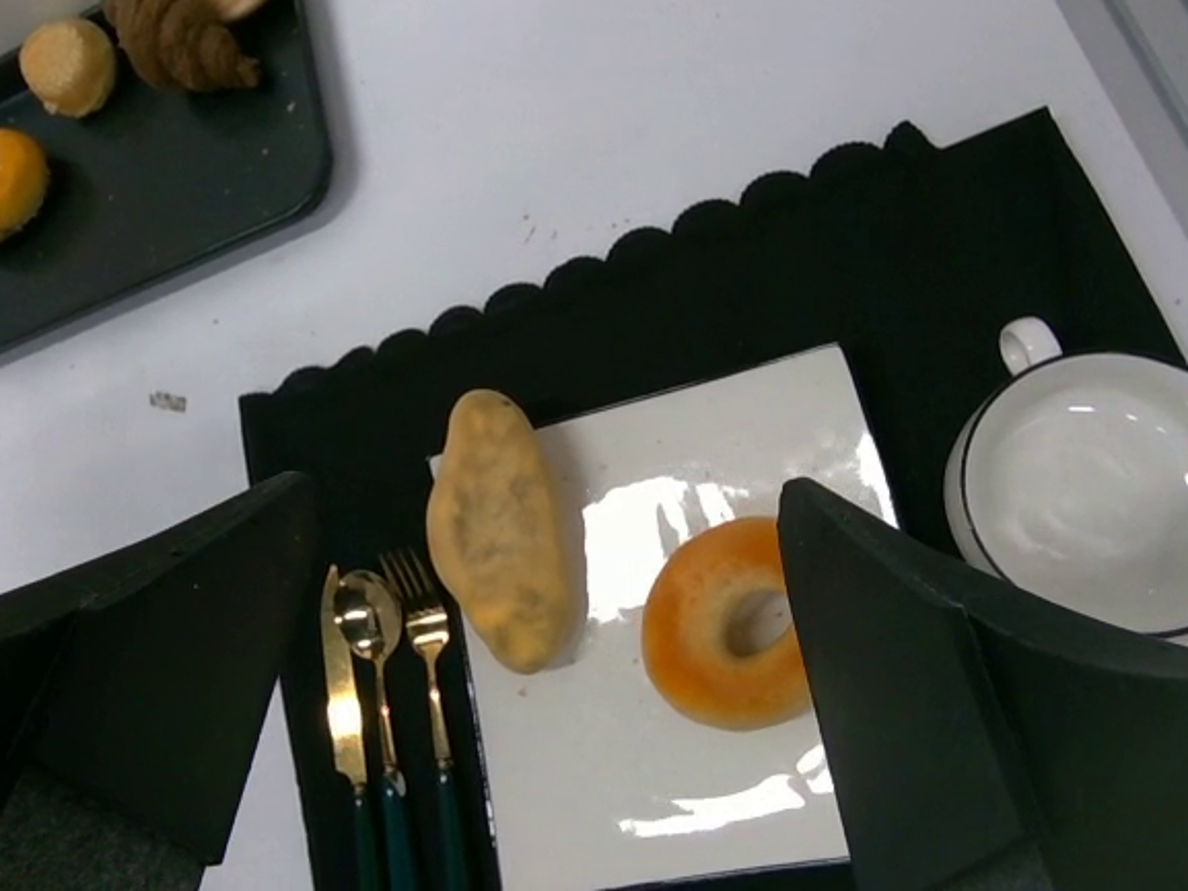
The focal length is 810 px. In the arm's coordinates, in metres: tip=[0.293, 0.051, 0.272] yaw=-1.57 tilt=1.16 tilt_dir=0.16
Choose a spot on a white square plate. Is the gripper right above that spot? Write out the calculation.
White square plate: at (762, 418)
Where the gripper would land: (726, 557)
Error right in the image ≈ 0.014 m
Error up in the image ≈ 0.065 m
Image right, in the arm's axes = (cos(yaw), sin(yaw)) = (cos(-1.57), sin(-1.57)) = (0.001, -1.000)
Image up, in the arm's axes = (-sin(yaw), cos(yaw)) = (1.000, 0.001)
Move = error right × image right + error up × image up = 0.014 × (0.001, -1.000) + 0.065 × (1.000, 0.001) = (0.065, -0.014) m
New position = tip + move = (0.293, 0.051) + (0.065, -0.014) = (0.358, 0.037) m
Distance to move = √(0.065² + (-0.014)²) = 0.066 m
Lined up (within 0.02 m)? 0.066 ≥ 0.02, so no
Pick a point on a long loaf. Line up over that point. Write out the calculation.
Long loaf: at (499, 527)
Where the gripper would land: (726, 557)
Error right in the image ≈ -0.101 m
Error up in the image ≈ 0.014 m
Image right, in the arm's axes = (cos(yaw), sin(yaw)) = (cos(-1.57), sin(-1.57)) = (0.001, -1.000)
Image up, in the arm's axes = (-sin(yaw), cos(yaw)) = (1.000, 0.001)
Move = error right × image right + error up × image up = -0.101 × (0.001, -1.000) + 0.014 × (1.000, 0.001) = (0.014, 0.101) m
New position = tip + move = (0.293, 0.051) + (0.014, 0.101) = (0.307, 0.152) m
Distance to move = √(0.014² + 0.101²) = 0.102 m
Lined up to begin with (within 0.02 m)? 0.102 ≥ 0.02, so no
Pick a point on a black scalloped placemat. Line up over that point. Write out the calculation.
Black scalloped placemat: at (721, 274)
Where the gripper would land: (726, 557)
Error right in the image ≈ -0.003 m
Error up in the image ≈ 0.144 m
Image right, in the arm's axes = (cos(yaw), sin(yaw)) = (cos(-1.57), sin(-1.57)) = (0.001, -1.000)
Image up, in the arm's axes = (-sin(yaw), cos(yaw)) = (1.000, 0.001)
Move = error right × image right + error up × image up = -0.003 × (0.001, -1.000) + 0.144 × (1.000, 0.001) = (0.144, 0.003) m
New position = tip + move = (0.293, 0.051) + (0.144, 0.003) = (0.437, 0.054) m
Distance to move = √(0.144² + 0.003²) = 0.144 m
Lined up to begin with (within 0.02 m)? 0.144 ≥ 0.02, so no
